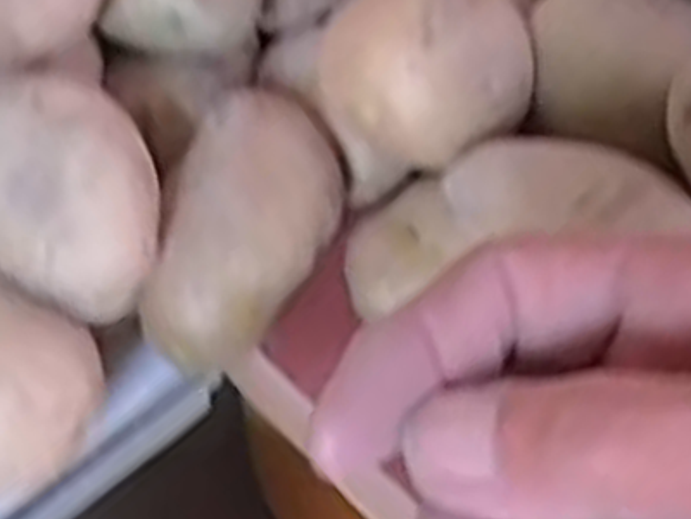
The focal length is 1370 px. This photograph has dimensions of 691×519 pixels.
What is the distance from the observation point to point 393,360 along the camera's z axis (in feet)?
0.77

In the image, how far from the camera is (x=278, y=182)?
392 mm

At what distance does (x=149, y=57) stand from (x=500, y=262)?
215 mm

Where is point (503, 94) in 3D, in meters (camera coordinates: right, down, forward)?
(0.044, -0.046, 0.383)

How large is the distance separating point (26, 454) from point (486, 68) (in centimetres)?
16.6

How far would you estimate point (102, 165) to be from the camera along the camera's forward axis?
1.233 feet

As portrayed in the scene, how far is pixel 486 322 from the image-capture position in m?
0.24

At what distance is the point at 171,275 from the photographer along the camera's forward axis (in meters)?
0.39

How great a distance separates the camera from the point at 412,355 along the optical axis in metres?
0.24

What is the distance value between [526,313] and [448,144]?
154 mm

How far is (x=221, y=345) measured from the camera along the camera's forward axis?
1.307ft

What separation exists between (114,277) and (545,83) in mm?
134

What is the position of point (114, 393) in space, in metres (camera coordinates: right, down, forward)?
(-0.069, 0.040, 0.414)

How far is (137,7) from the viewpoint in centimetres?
41.5

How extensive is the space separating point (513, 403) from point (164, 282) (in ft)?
0.61

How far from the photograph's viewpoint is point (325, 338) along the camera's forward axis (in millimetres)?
420

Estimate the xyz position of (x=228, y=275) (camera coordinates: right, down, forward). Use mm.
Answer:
(-33, 5, 389)
